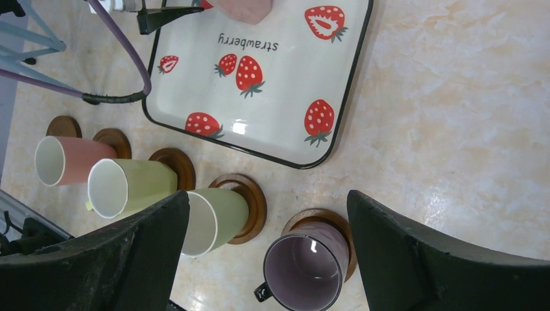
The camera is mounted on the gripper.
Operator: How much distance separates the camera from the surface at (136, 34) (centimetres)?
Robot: 53.1 cm
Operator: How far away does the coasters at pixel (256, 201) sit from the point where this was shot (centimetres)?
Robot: 42.0 cm
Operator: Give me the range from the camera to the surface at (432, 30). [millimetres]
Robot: 340 mm
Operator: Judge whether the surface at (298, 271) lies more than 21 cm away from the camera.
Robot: yes
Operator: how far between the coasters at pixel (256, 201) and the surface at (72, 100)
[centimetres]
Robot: 49.2 cm
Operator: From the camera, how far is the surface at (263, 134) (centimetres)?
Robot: 42.4 cm
